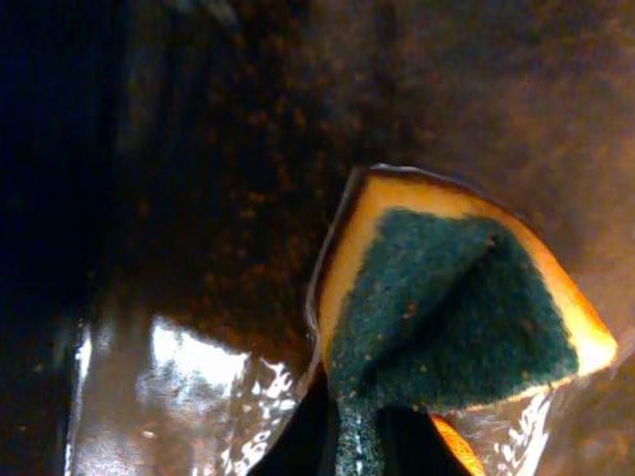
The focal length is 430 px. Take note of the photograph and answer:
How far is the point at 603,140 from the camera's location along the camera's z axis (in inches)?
3.10

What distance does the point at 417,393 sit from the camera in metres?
0.077

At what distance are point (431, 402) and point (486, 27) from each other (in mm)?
66

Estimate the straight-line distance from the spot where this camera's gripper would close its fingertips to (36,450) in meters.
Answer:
0.074

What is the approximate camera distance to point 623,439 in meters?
0.119

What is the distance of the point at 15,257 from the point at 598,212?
4.51 inches

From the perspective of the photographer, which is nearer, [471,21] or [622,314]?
[471,21]

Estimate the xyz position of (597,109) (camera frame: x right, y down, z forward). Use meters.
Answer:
(0.053, -0.025, 0.076)

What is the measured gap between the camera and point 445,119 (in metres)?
0.076

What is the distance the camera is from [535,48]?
72mm

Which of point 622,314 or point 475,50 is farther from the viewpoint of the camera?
point 622,314

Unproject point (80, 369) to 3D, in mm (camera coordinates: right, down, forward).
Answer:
(-50, 28, 96)

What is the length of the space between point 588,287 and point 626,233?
15 mm

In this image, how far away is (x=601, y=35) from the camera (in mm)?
71

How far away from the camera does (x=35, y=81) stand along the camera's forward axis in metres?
0.072

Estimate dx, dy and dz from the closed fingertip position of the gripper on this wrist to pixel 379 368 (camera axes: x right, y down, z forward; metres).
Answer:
(0.003, -0.010, -0.016)

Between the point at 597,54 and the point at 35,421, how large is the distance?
136 mm

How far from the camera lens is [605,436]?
0.117 m

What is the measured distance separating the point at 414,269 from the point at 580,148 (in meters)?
0.041

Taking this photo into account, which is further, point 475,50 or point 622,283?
point 622,283

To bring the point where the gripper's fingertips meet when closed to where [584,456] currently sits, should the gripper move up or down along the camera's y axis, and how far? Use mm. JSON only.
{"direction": "down", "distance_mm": 32}

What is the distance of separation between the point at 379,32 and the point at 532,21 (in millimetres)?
27

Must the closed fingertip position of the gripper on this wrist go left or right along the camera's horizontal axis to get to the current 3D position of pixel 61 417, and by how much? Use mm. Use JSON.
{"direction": "left", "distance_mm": 65}

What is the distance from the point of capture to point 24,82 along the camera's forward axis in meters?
0.072

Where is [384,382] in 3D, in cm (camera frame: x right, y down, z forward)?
(1.2, 2.7, 7.8)
